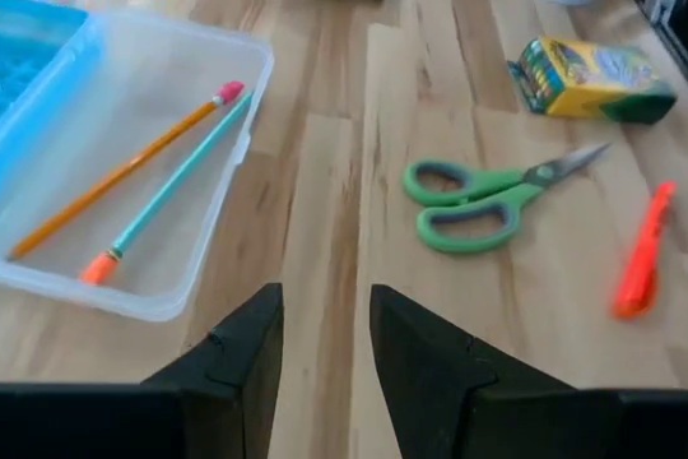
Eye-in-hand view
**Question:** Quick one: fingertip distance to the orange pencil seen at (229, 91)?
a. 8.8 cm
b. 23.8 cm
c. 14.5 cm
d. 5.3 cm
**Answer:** b

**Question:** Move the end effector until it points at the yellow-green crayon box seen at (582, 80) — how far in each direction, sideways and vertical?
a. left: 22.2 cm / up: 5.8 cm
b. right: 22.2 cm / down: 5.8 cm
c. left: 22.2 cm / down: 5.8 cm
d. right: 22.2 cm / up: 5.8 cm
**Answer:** d

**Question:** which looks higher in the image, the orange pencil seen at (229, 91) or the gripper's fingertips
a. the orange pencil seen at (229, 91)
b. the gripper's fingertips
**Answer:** a

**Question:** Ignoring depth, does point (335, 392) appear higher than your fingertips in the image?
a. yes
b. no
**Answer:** b

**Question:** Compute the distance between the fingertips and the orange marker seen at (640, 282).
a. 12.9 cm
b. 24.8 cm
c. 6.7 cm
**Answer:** b

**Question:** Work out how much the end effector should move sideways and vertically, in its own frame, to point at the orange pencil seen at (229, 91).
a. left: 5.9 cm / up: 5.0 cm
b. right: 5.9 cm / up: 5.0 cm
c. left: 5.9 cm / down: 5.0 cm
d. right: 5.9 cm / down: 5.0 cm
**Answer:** a

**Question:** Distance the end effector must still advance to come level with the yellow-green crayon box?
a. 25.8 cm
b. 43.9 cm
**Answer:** a

